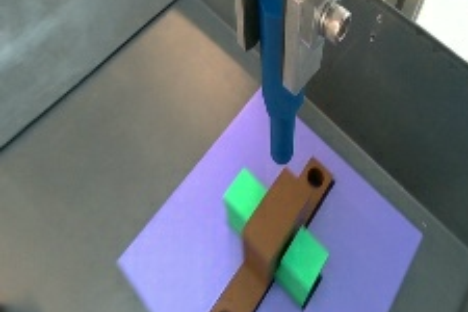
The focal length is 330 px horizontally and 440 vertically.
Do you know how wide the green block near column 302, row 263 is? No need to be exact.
32 millimetres
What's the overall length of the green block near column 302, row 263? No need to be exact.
53 millimetres
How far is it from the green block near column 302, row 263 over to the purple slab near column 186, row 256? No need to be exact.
126 millimetres
